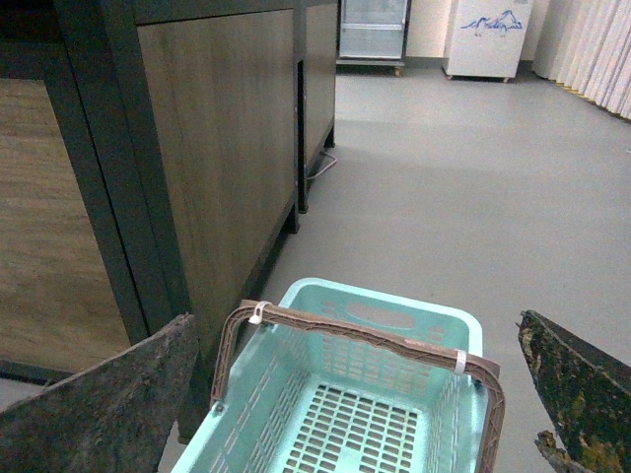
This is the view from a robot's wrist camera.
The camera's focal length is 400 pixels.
between the spot at (48, 247) and the spot at (287, 244) which is further from camera
Reply in plain English. The spot at (287, 244) is further.
how far away is the spot at (287, 244) from the spot at (238, 57)
(Unit: centimetres) Reply in plain English. My estimate is 57.2 cm.
How far back from the lens is the spot at (158, 439) (centimetres)? Reply in plain English. 7.3 cm.
I want to know how far the spot at (39, 248) is from the camera. (Unit: centimetres) Reply in plain English. Somewhere near 47.3 cm.
distance camera the spot at (114, 157)
(Unit: centimetres) Reply in plain English. It's about 36.0 cm away.
How far from the camera would you say the spot at (238, 57) is (centimetres)? Reply in plain English. Around 56.5 cm.
Estimate the distance between the camera and the spot at (182, 278). (Unit: centimetres) Reply in plain English. Estimated at 45.9 cm.
